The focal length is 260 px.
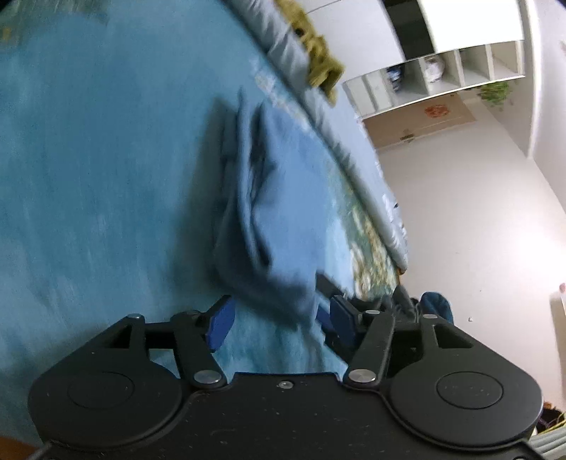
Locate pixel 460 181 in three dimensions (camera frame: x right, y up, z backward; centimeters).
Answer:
(191.3, 59.9, -241.3)

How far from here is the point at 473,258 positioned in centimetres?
200.1

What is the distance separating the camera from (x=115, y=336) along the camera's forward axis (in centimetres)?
7.5

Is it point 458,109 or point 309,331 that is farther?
point 458,109

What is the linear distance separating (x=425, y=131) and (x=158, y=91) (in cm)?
357.0

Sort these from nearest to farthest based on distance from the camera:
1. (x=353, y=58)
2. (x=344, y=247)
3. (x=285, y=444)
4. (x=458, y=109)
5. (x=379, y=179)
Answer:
(x=285, y=444) → (x=344, y=247) → (x=379, y=179) → (x=353, y=58) → (x=458, y=109)

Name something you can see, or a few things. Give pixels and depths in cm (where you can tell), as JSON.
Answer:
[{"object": "blue garment", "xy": [269, 212]}, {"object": "teal bedspread", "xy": [88, 177], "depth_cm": 11.2}]

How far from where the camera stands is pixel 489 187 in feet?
7.192

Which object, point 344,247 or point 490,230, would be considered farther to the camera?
point 490,230

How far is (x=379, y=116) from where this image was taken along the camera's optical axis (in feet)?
10.896

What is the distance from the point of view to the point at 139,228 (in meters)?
0.139

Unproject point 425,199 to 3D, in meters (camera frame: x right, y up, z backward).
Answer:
(1.502, 0.396, -2.562)

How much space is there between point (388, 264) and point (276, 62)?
2.909ft

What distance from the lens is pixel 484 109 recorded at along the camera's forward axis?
8.479ft

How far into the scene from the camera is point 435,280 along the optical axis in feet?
6.966

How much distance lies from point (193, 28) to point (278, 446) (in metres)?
0.379

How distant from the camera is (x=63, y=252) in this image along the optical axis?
0.299ft

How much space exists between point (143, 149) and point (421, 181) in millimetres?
3060
